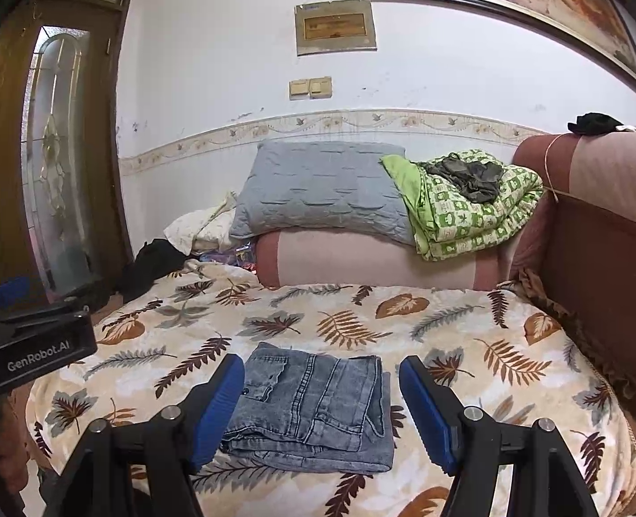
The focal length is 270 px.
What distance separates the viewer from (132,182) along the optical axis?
4.004 ft

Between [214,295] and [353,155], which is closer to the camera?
[214,295]

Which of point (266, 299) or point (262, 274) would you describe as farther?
point (262, 274)

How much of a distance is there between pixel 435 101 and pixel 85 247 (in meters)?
1.679

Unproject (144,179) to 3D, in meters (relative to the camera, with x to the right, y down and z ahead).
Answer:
(-0.937, -0.450, 1.221)

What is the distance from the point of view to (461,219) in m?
0.639

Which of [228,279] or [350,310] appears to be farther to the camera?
[228,279]

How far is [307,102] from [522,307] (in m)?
1.044

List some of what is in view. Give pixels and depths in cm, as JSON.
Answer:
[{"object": "leaf-print blanket", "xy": [470, 349], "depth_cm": 47.6}, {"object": "grey pillow", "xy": [324, 189], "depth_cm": 82.1}, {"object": "green patterned quilt", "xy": [470, 207], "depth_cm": 64.9}, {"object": "pink bolster", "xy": [373, 260], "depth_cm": 80.8}]

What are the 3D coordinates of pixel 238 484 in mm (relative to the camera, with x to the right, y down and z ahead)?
(-102, 281, 245)

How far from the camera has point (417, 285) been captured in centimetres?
77.8

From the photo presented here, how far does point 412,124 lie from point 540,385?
3.129ft

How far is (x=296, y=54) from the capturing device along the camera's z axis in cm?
91.2

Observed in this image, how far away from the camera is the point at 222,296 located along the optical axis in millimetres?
769

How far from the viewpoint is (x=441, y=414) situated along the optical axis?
74mm

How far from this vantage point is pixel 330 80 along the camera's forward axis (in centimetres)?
93.1

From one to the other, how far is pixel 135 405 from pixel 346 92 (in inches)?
46.04

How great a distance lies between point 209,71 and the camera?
3.231 feet
